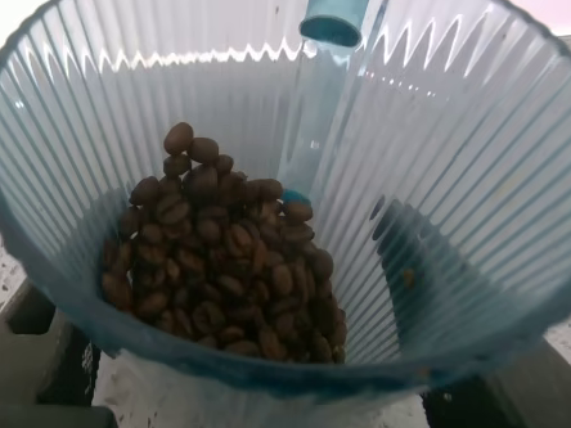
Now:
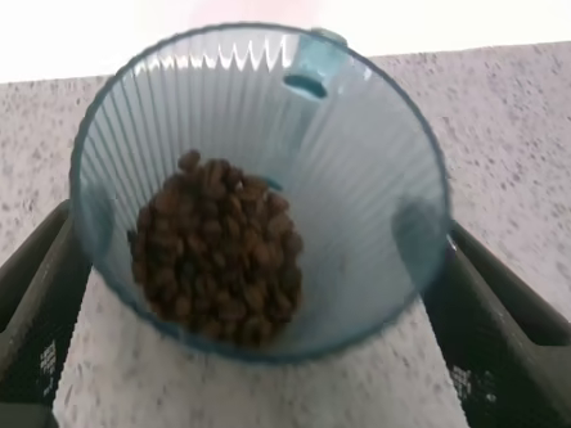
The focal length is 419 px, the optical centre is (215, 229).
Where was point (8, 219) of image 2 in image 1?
out of view
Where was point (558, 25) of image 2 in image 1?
out of view
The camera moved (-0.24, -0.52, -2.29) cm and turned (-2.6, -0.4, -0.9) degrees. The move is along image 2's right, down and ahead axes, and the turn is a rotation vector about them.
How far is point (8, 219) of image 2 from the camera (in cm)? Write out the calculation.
Match in image 1: out of view, so can't triangulate
Depth by eye ≈ 19.6 cm
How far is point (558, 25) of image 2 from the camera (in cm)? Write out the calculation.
Match in image 1: out of view, so can't triangulate
Depth by eye ≈ 25.4 cm
